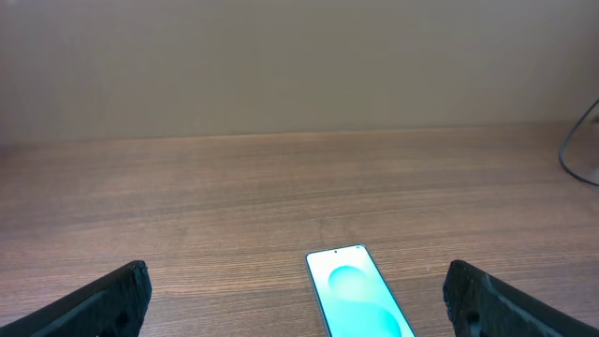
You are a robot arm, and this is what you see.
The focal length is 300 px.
the phone relative to gripper (metres; use signs: + is right and down and forward): [0.056, 0.160, 0.114]
